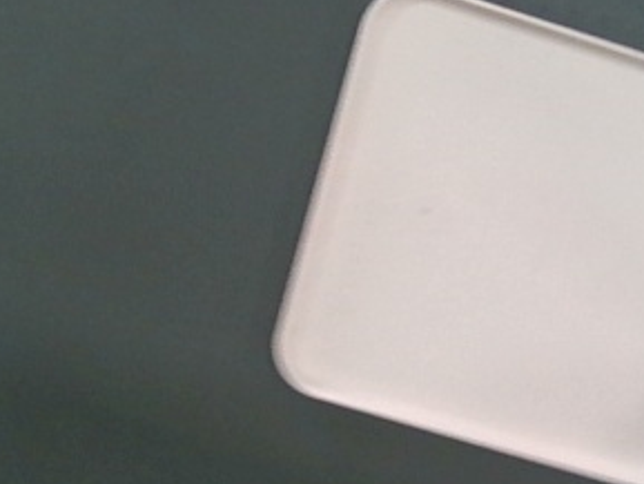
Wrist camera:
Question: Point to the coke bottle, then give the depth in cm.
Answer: No coke bottle in view, so I can't say.

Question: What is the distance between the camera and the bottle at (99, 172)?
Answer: I can't find the bottle in this picture.

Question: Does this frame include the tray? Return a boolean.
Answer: True

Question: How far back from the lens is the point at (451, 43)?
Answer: It's 52.1 cm away.

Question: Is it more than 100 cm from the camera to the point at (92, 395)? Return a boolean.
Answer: False

